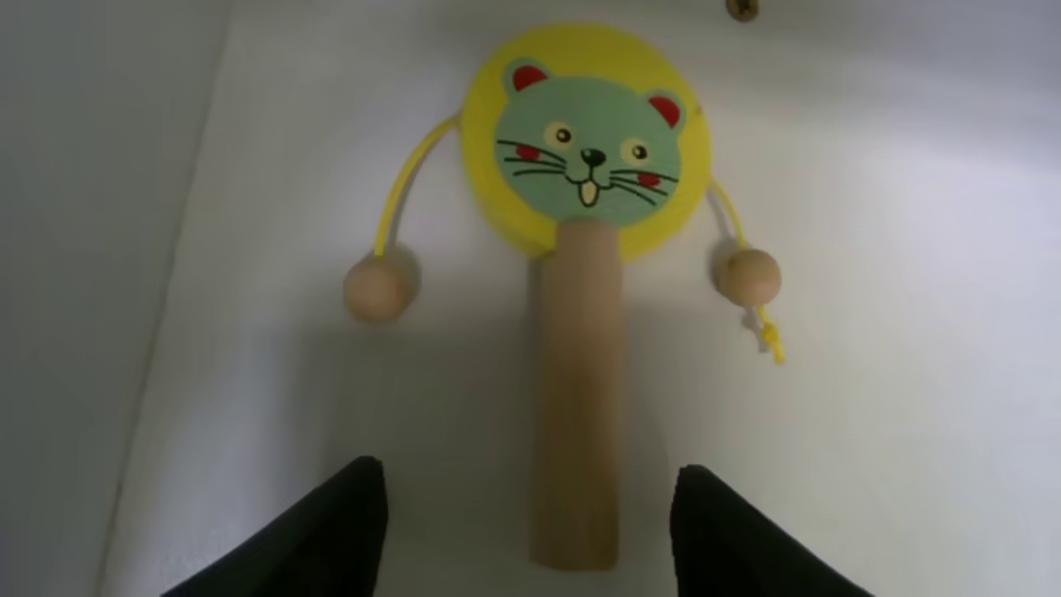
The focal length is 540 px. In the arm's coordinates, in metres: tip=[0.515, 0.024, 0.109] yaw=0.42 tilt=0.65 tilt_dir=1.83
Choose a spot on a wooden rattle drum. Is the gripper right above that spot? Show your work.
Wooden rattle drum: pixel (584, 121)
Going straight down, the gripper lands at: (529, 470)
Offset right in the picture ~ 0.009 m
Offset up in the picture ~ 0.066 m
Picture right, in the arm's axes = (cos(yaw), sin(yaw)) = (cos(0.42), sin(0.42)) = (0.913, 0.408)
Picture up, in the arm's axes = (-sin(yaw), cos(yaw)) = (-0.408, 0.913)
Move = offset right * picture right + offset up * picture up = 0.009 * (0.913, 0.408) + 0.066 * (-0.408, 0.913) = (-0.019, 0.064) m
Goal = tip + move = (0.515, 0.024) + (-0.019, 0.064) = (0.496, 0.088) m
Distance to move = sqrt((-0.019)**2 + 0.064**2) = 0.067 m
Lined up (within 0.02 m)? 0.067 >= 0.02, so no
